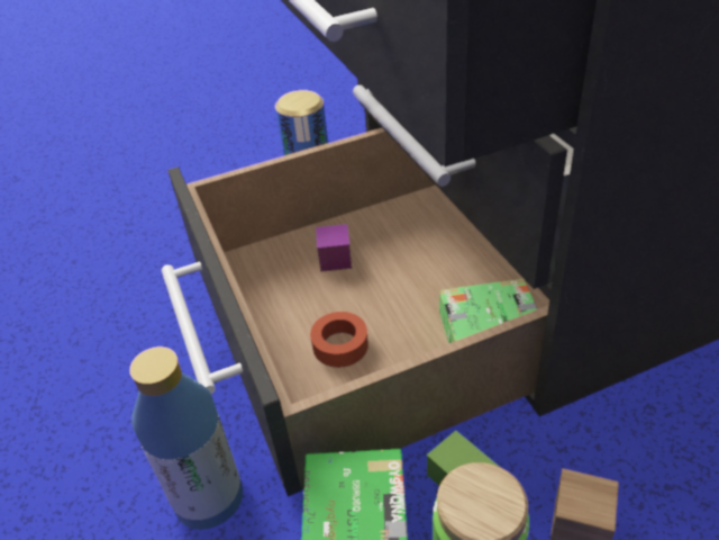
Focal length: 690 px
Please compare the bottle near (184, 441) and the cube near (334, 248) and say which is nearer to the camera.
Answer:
the bottle
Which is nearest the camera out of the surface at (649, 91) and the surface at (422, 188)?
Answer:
the surface at (649, 91)
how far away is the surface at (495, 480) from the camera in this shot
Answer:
around 433 mm
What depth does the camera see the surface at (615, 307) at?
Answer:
around 525 mm
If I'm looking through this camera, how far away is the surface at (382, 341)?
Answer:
around 639 mm
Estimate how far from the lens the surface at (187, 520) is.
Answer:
around 520 mm
